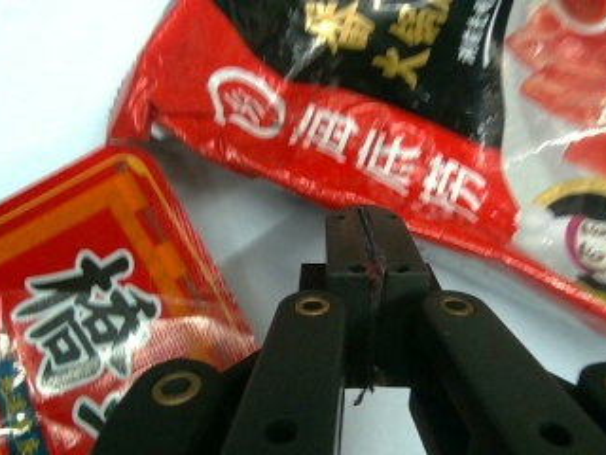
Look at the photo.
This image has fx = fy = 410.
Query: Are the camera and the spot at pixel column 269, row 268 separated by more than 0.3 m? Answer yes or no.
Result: No
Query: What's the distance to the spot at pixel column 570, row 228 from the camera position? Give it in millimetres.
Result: 110 mm
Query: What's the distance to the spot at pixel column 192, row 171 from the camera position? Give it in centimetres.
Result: 13 cm
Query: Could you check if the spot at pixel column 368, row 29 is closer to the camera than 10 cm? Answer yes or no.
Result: No
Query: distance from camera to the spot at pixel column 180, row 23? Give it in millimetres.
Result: 112 mm
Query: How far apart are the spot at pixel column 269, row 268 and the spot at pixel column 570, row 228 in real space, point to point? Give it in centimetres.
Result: 9 cm
